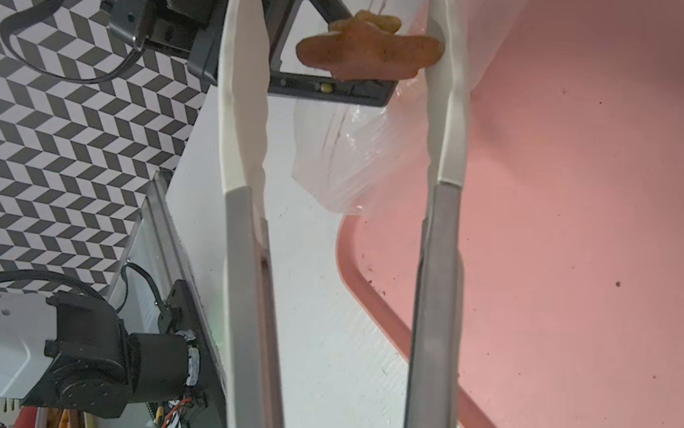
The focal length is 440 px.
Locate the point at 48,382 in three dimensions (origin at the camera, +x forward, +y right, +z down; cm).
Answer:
(33.8, -24.1, 13.0)

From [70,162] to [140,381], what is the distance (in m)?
0.325

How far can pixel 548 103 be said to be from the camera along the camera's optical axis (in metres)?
0.224

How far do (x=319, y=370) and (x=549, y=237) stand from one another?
16.9 centimetres

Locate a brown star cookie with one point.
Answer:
(369,48)

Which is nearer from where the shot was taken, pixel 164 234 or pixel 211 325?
pixel 211 325

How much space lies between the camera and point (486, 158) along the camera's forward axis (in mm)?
242

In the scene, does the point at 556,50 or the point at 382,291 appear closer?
the point at 556,50

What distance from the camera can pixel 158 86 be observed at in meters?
0.554

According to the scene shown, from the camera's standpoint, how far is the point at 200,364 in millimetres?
392

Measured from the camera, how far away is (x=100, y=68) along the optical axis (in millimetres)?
511

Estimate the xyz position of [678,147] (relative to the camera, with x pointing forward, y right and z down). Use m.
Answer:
(0.185, 0.134, -0.025)

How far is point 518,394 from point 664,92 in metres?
0.136

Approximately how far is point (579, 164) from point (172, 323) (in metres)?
0.391

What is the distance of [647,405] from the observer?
0.175m

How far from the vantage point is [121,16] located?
16.8 cm

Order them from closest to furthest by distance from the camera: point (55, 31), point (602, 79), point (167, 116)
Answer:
point (602, 79)
point (55, 31)
point (167, 116)

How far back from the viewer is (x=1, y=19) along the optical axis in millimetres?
438
